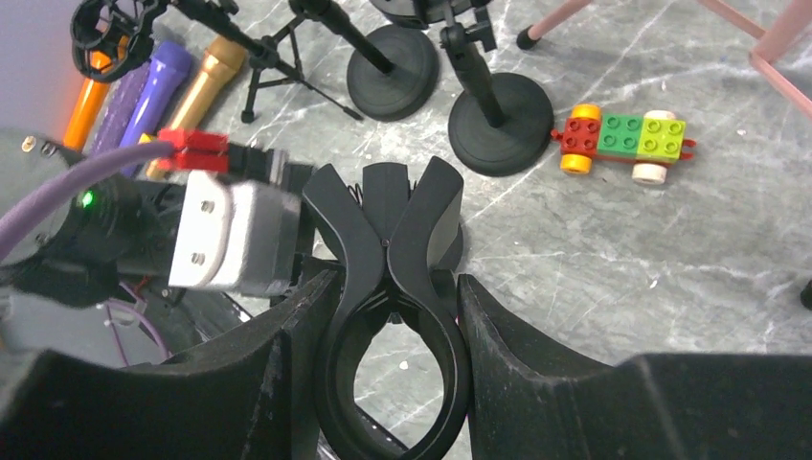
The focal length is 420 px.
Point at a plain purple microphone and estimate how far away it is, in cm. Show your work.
Location: (170, 66)
Edges: (145, 132), (177, 45)
Apparent size = √((177 − 145)² + (132 − 45)²) = 93 px
Real size ≈ 13.8 cm
Depth = focal length × real size ÷ apparent size = 420 × 13.8 ÷ 93 = 62.3 cm
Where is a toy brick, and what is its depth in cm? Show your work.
Location: (621, 128)
Edges: (616, 156), (623, 115)
Apparent size = √((623 − 616)² + (156 − 115)²) = 42 px
Real size ≈ 3.6 cm
Depth = focal length × real size ÷ apparent size = 420 × 3.6 ÷ 42 = 36.0 cm
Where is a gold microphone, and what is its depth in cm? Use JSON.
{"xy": [224, 57], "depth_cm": 55.7}
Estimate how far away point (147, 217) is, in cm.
22.1
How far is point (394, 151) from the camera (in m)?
0.488
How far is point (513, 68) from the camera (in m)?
0.445
